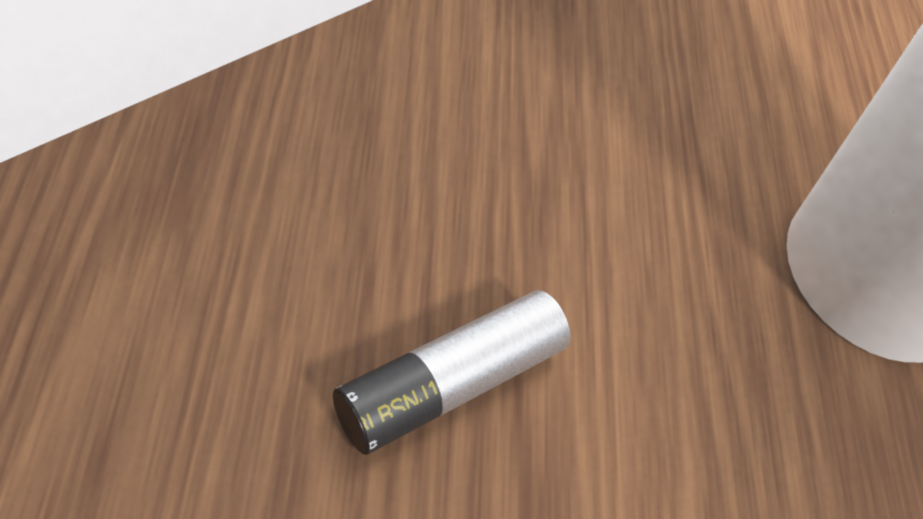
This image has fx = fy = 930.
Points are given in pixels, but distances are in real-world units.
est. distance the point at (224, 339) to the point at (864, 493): 14.2 cm
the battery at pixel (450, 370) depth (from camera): 18.3 cm
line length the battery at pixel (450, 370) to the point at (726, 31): 15.2 cm
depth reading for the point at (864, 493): 20.3 cm
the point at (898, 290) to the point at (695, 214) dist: 5.2 cm
